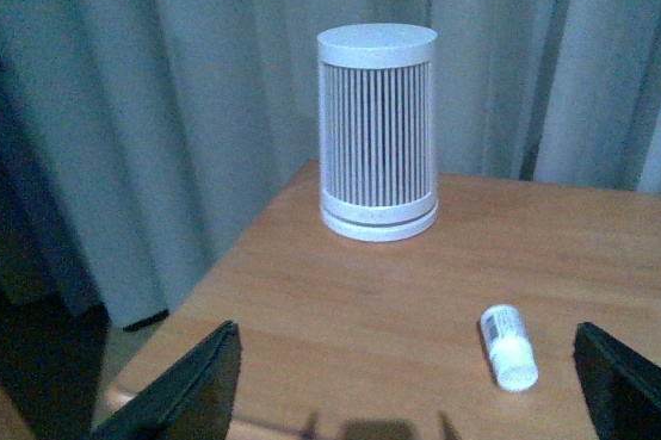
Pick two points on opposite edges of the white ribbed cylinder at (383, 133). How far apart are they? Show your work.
Real span ≈ 10.8 cm
Edges: (319, 133), (433, 133)
Span in the image = 433 - 319 = 114 px
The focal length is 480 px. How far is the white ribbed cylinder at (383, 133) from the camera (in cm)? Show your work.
Depth = focal length × real span / span in the image = 480 × 10.8 / 114 = 45.5 cm
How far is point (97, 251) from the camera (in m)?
0.90
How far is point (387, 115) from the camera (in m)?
0.41
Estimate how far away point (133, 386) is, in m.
0.33
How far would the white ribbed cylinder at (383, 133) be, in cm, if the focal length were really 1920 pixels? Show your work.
Depth = focal length × real span / span in the image = 1920 × 10.8 / 114 = 181.9 cm
